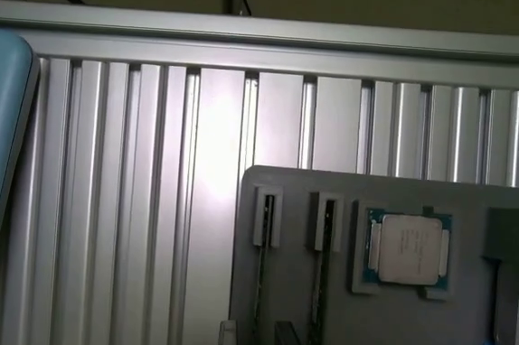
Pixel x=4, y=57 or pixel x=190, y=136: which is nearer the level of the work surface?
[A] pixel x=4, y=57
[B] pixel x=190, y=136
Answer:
B
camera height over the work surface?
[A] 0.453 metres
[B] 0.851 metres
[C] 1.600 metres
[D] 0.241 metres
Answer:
D
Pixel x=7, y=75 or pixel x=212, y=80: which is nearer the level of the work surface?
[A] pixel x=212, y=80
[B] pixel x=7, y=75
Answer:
A
